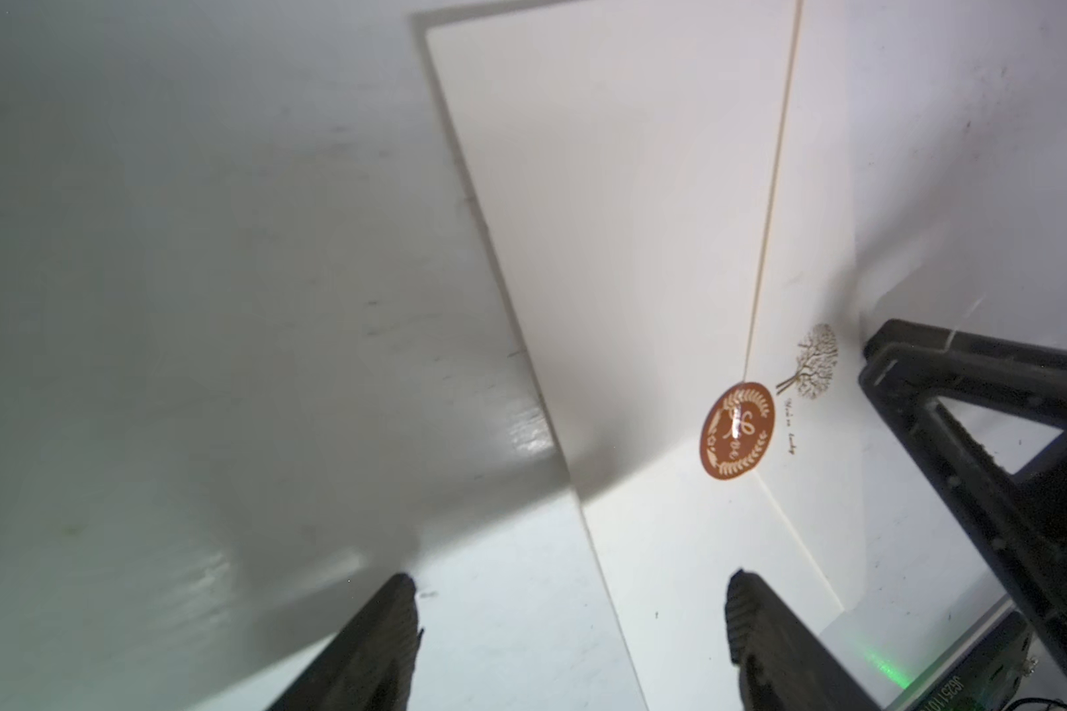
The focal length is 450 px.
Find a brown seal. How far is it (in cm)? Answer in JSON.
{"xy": [738, 425], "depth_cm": 13.4}
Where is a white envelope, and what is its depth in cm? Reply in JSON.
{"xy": [628, 125], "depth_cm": 9.4}
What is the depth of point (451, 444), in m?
0.096
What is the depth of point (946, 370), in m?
0.122
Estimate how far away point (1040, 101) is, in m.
0.165
